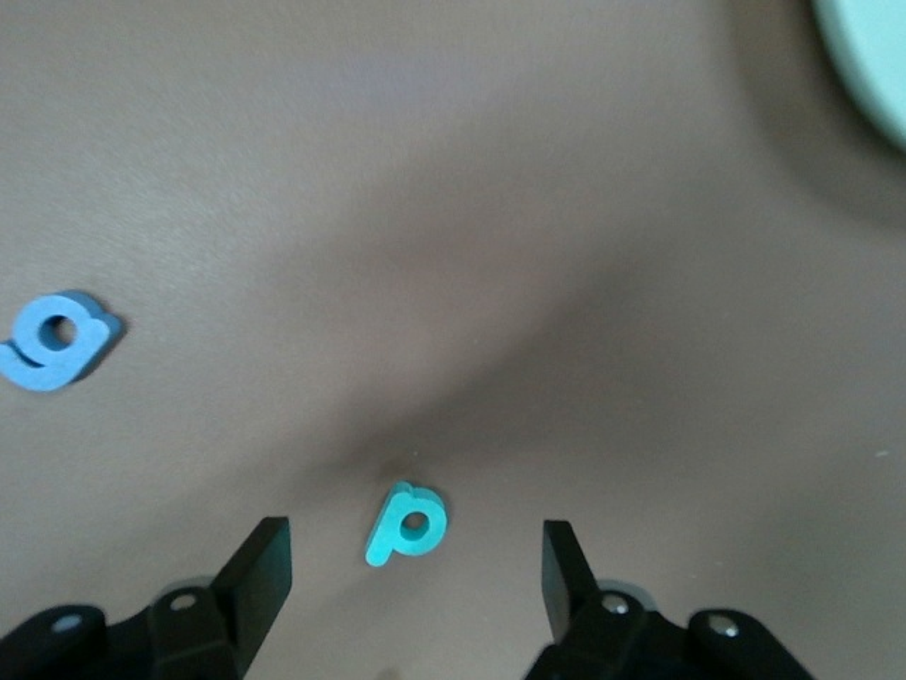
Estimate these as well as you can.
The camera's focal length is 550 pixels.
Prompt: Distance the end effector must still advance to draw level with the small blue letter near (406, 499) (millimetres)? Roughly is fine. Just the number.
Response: 37

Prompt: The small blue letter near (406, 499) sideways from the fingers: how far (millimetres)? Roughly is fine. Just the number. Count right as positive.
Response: -7

